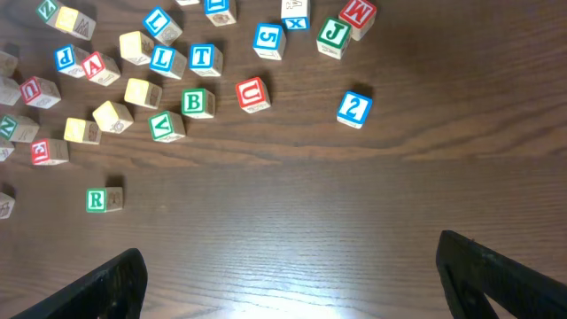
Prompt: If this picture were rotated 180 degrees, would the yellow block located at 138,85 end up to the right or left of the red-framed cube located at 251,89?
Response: Right.

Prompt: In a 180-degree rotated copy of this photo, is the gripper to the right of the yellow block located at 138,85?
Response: No.

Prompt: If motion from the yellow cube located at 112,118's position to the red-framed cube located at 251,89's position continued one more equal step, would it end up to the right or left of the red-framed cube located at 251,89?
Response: Right.

